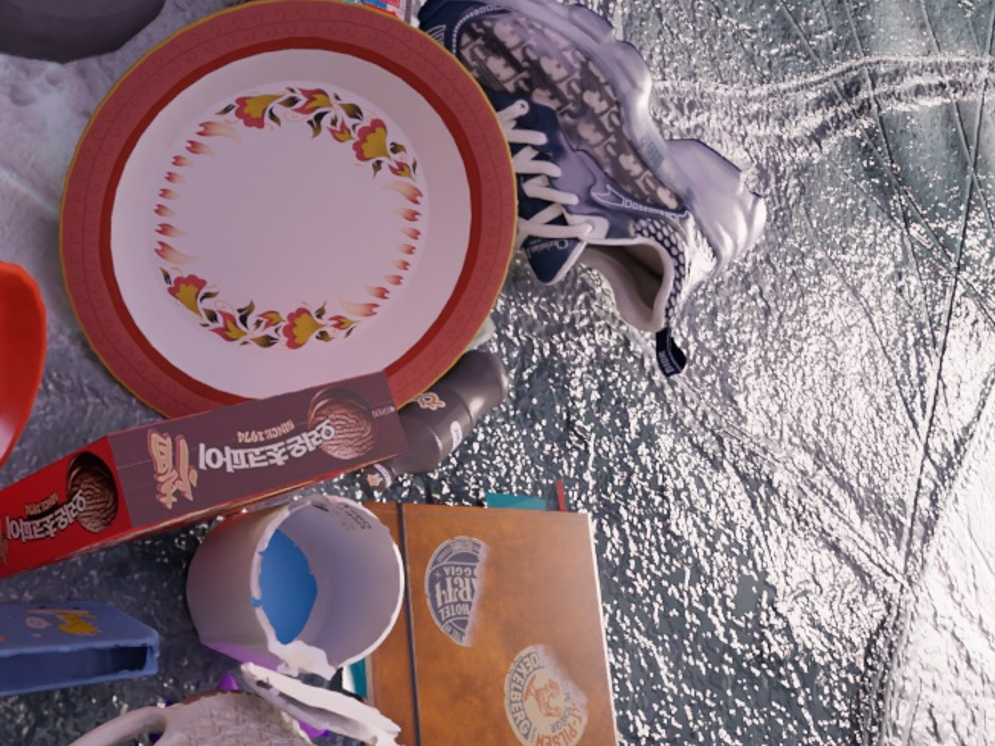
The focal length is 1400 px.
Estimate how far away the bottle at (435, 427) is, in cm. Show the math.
Edges: (367, 483), (502, 362)
Physical size ≈ 9.9 cm
Size in pixels = √((502 - 367)² + (483 - 362)²) = 181 px
Depth = focal length × physical size / size in pixels = 1400 × 9.9 / 181 = 76.6 cm
